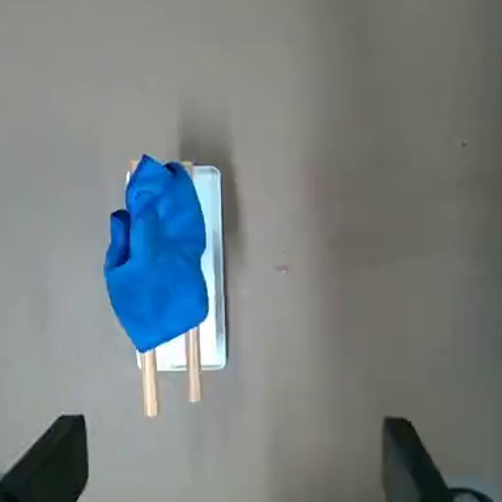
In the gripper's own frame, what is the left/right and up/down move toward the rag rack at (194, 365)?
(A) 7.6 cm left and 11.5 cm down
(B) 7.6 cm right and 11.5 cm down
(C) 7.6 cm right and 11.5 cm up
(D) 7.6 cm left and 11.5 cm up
A
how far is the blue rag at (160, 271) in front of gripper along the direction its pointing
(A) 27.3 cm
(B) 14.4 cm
A
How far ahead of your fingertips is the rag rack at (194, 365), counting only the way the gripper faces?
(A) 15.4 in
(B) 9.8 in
A
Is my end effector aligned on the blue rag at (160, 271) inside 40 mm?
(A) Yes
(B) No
B
